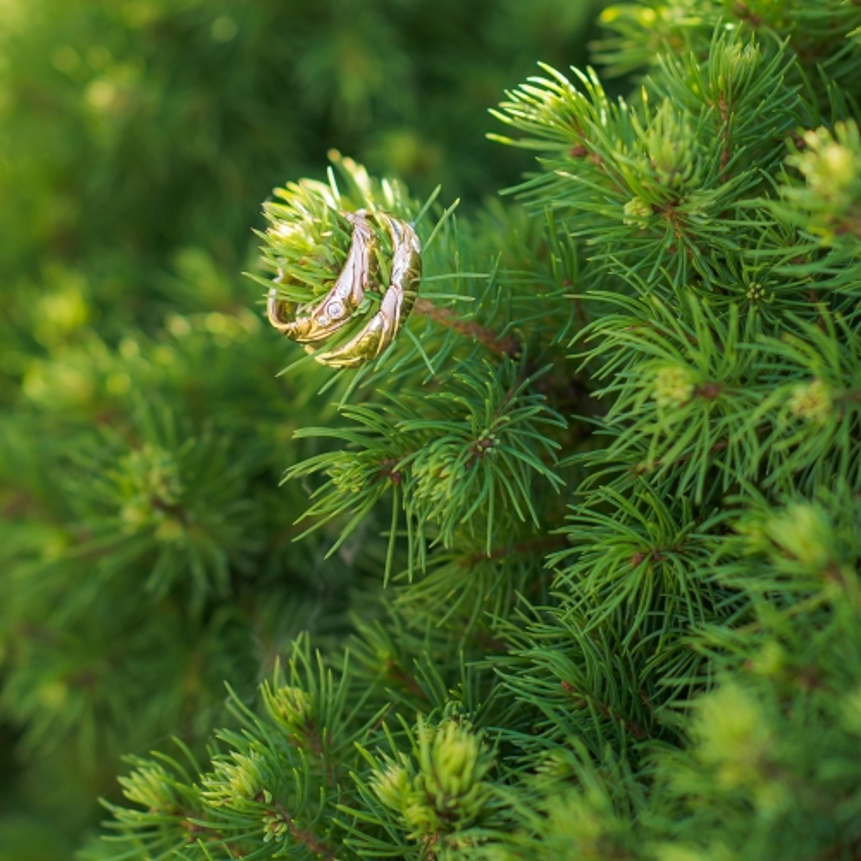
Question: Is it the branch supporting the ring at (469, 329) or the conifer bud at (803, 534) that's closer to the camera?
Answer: conifer bud

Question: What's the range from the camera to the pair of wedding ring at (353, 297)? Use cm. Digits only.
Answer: 19.6

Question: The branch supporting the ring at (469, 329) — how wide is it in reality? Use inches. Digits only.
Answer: 0.1

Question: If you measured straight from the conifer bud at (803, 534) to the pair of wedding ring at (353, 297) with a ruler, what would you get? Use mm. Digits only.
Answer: 68

